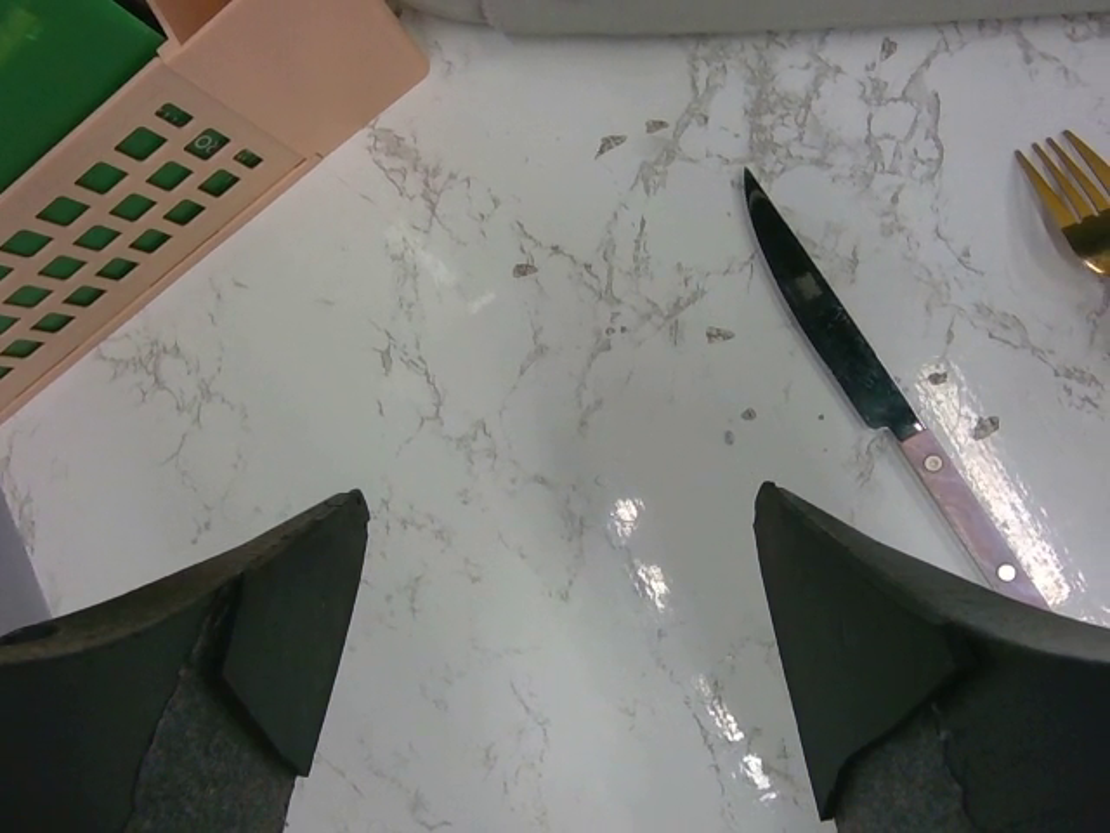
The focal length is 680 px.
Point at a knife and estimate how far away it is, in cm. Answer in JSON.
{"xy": [810, 299], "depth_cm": 26.1}
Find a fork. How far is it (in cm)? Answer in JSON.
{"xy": [1077, 207], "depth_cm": 23.8}
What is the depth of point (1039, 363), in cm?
24.8
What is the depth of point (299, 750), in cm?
11.1
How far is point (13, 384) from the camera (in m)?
0.324
